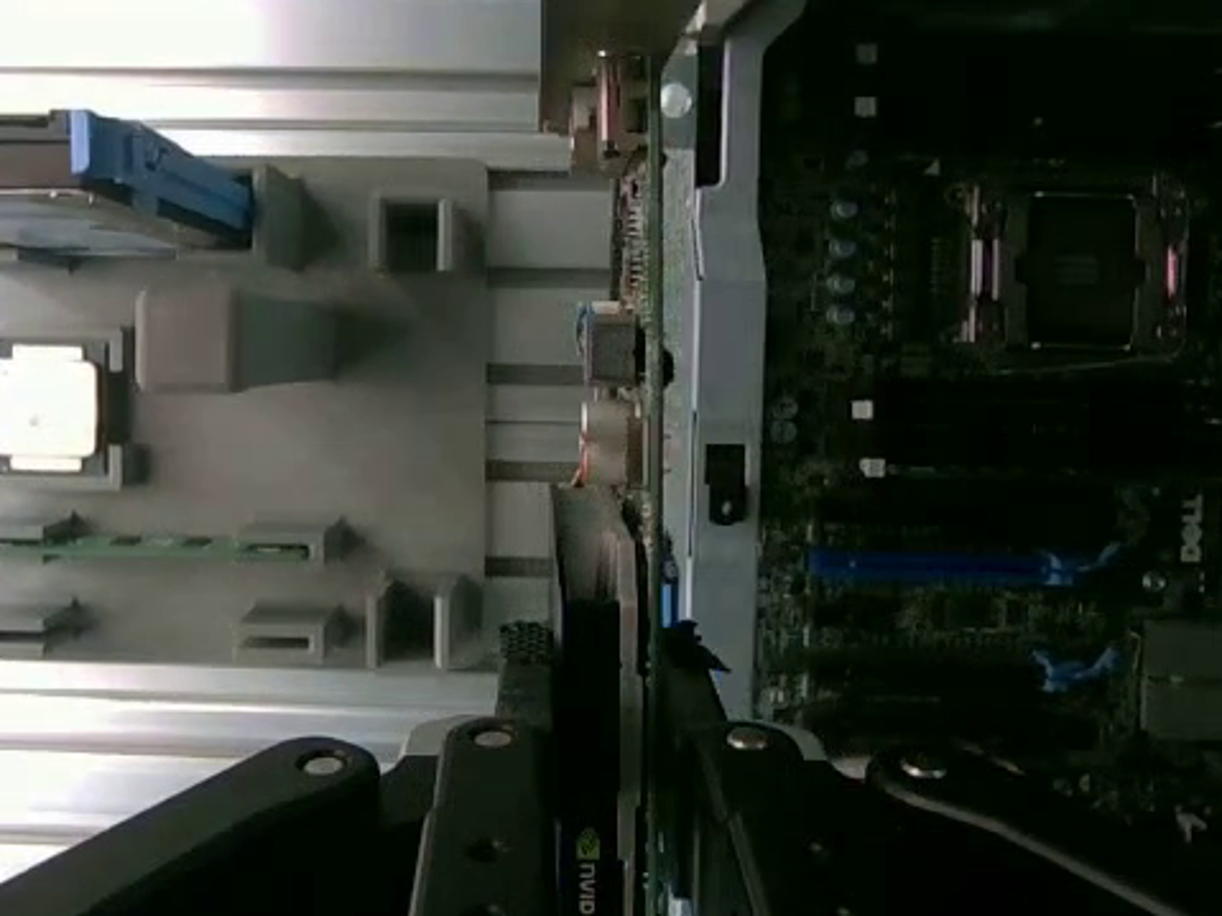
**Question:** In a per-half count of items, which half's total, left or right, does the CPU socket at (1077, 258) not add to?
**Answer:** left

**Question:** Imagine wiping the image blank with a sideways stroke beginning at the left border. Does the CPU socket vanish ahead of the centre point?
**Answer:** no

